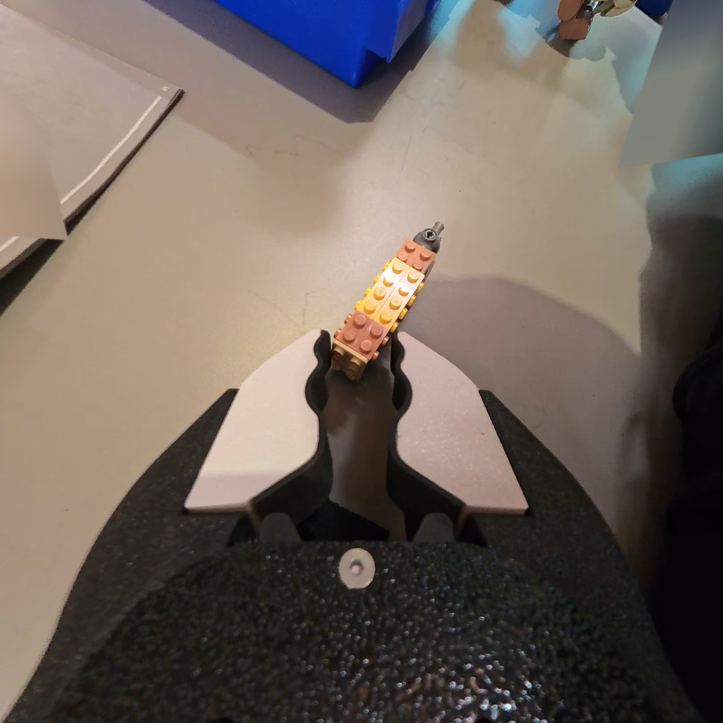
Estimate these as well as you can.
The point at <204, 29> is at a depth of 186 mm.
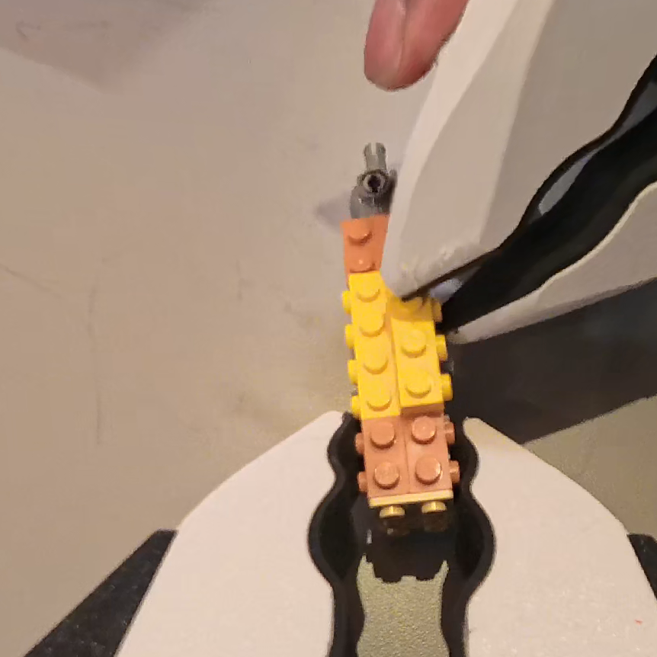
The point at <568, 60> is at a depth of 95 mm.
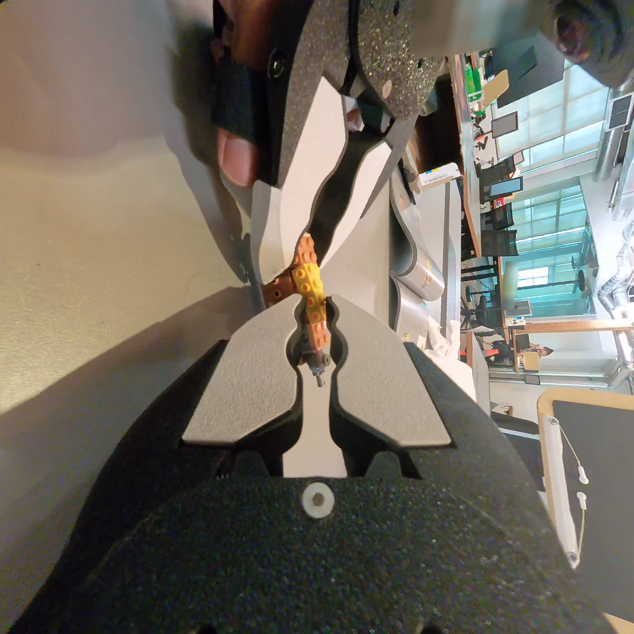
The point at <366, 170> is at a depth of 142 mm.
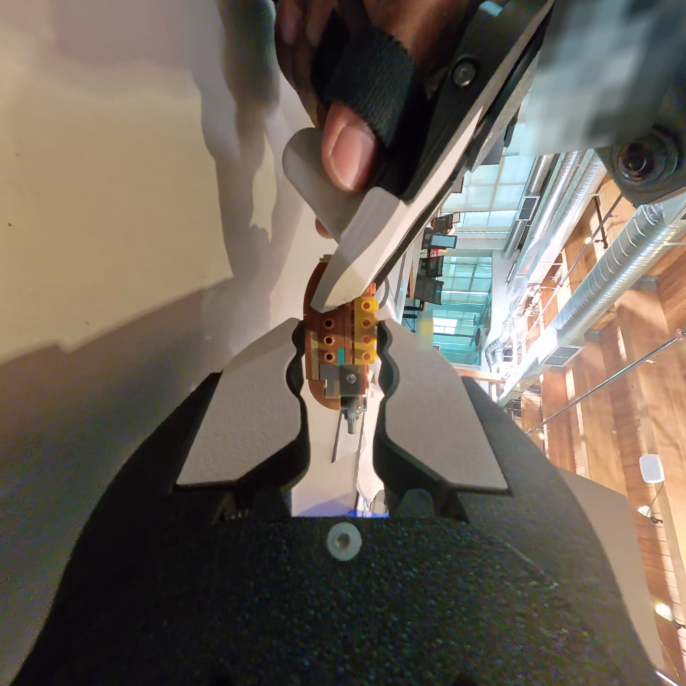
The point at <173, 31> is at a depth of 96 mm.
